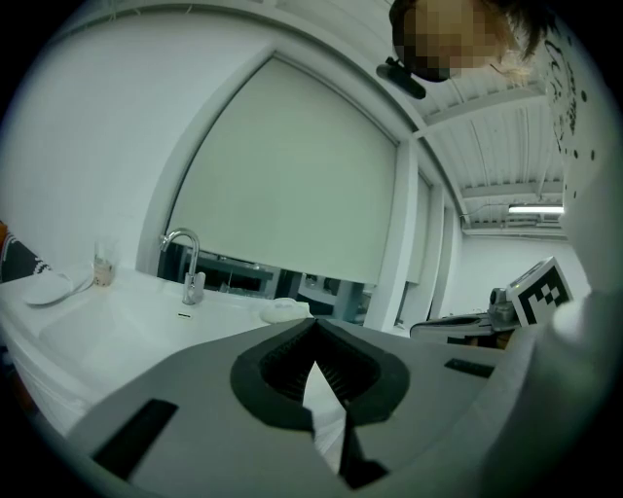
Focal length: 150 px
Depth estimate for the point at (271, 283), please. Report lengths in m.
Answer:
1.367 m.
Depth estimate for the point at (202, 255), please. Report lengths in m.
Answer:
1.086 m.
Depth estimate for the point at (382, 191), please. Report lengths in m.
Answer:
1.272 m.
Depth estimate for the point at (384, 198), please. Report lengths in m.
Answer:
1.291 m.
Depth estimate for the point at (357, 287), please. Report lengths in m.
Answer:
1.601 m.
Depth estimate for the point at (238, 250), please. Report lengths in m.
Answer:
0.715 m.
